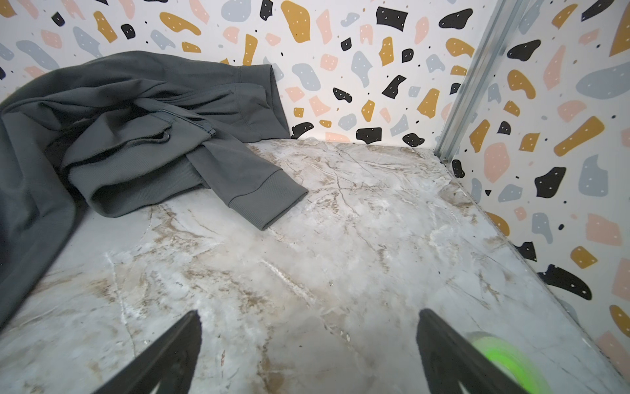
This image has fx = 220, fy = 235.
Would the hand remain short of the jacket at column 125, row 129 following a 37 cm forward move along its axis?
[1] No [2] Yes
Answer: 1
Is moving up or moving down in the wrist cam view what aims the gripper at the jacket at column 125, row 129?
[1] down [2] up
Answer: 2
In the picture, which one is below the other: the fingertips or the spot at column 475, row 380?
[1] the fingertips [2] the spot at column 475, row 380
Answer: 2
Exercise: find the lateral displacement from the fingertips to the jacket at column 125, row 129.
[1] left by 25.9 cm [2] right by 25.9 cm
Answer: 1
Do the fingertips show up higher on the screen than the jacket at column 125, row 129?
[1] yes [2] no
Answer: 2
